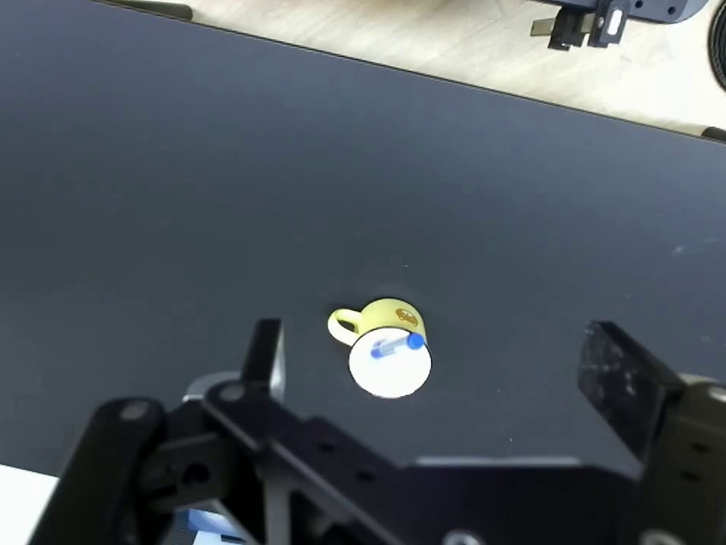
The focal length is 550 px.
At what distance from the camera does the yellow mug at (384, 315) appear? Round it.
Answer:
Approximately 0.64 metres
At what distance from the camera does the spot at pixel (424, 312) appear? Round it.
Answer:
Approximately 0.70 metres
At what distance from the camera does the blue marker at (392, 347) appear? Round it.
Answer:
Approximately 0.62 metres
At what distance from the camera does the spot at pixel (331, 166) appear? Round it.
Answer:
Approximately 0.63 metres
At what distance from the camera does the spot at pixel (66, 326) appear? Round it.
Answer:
Approximately 0.73 metres
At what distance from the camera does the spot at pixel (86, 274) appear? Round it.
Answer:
Approximately 0.70 metres
